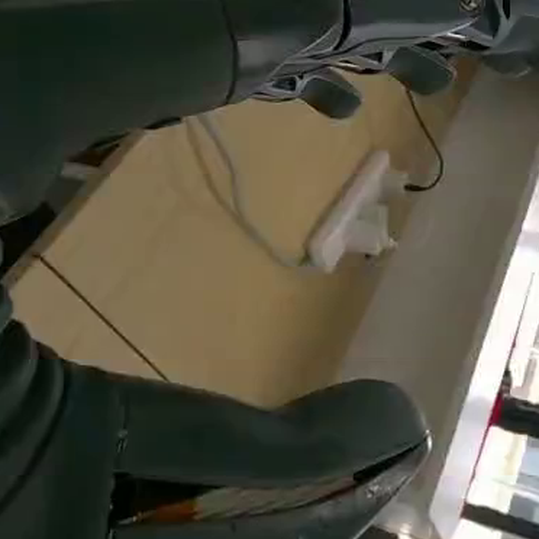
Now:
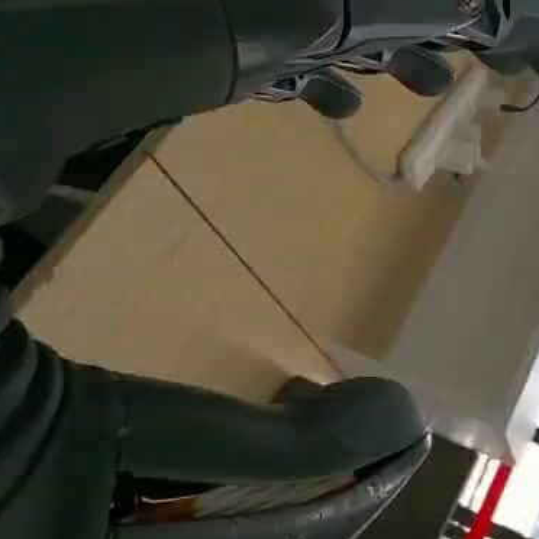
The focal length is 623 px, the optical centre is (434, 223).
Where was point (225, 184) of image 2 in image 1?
[122, 280]
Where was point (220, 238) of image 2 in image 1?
[119, 335]
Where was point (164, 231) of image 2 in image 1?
[56, 332]
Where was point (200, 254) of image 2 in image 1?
[97, 353]
